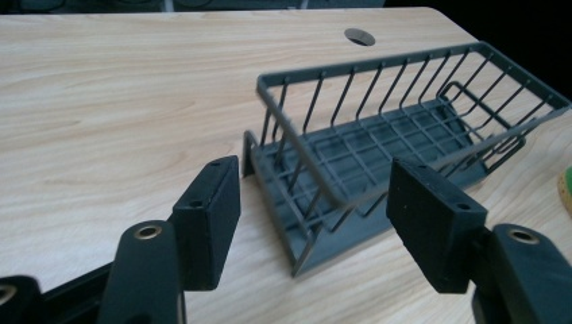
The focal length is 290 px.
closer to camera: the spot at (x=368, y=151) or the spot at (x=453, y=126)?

spot at (x=368, y=151)

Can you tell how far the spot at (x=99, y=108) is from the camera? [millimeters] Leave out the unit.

263

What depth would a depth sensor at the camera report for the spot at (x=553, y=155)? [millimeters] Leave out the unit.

359

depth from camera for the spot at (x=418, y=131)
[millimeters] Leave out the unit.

283

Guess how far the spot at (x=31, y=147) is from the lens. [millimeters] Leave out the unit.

226

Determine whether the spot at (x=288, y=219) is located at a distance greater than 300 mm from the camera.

No.

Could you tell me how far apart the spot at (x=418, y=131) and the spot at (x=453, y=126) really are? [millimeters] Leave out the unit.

42

